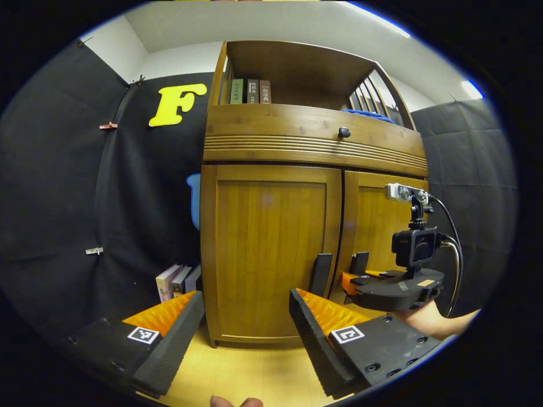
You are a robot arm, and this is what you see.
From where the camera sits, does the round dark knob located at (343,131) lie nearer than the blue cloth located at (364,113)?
yes
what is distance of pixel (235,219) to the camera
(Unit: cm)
35
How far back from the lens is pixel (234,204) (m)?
0.35
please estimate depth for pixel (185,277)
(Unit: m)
0.50
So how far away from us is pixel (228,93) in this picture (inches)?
21
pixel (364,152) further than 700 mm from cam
no
